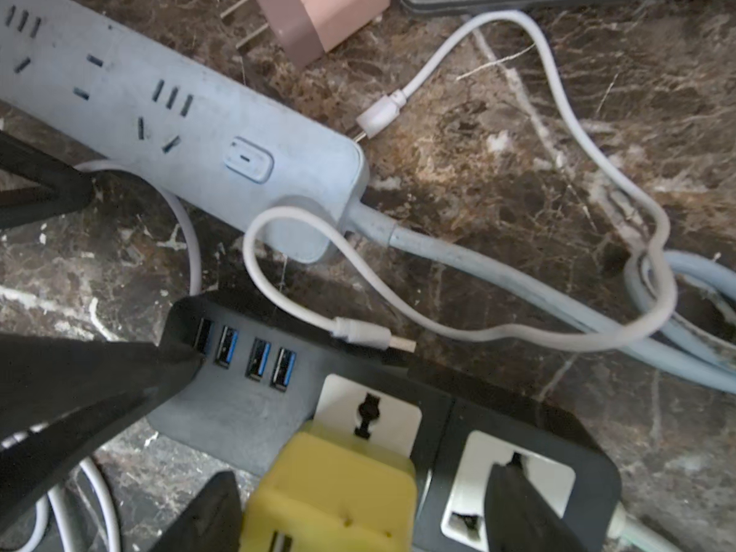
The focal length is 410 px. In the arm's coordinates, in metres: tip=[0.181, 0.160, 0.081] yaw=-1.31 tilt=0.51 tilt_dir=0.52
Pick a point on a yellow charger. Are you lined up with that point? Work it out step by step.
Yellow charger: at (325, 528)
Where the gripper would land: (385, 424)
Offset right in the picture ≈ -0.009 m
Offset up in the picture ≈ -0.006 m
Picture right, in the arm's axes = (cos(yaw), sin(yaw)) = (cos(-1.31), sin(-1.31)) = (0.258, -0.966)
Picture up, in the arm's axes = (-sin(yaw), cos(yaw)) = (0.966, 0.258)
Move = offset right × picture right + offset up × picture up = -0.009 × (0.258, -0.966) + (-0.006) × (0.966, 0.258) = (-0.008, 0.007) m
New position = tip + move = (0.181, 0.160) + (-0.008, 0.007) = (0.173, 0.167) m
Distance to move = √((-0.008)² + 0.007²) = 0.011 m
Lined up (within 0.02 m)? 0.011 < 0.02, so yes
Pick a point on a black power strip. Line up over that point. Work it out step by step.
Black power strip: at (237, 411)
Where the gripper would land: (385, 424)
Offset right in the picture ≈ -0.051 m
Offset up in the picture ≈ 0.001 m
Picture right, in the arm's axes = (cos(yaw), sin(yaw)) = (cos(-1.31), sin(-1.31)) = (0.258, -0.966)
Picture up, in the arm's axes = (-sin(yaw), cos(yaw)) = (0.966, 0.258)
Move = offset right × picture right + offset up × picture up = -0.051 × (0.258, -0.966) + 0.001 × (0.966, 0.258) = (-0.012, 0.050) m
New position = tip + move = (0.181, 0.160) + (-0.012, 0.050) = (0.169, 0.210) m
Distance to move = √((-0.012)² + 0.050²) = 0.051 m
Lined up to begin with (within 0.02 m)? 0.051 ≥ 0.02, so no
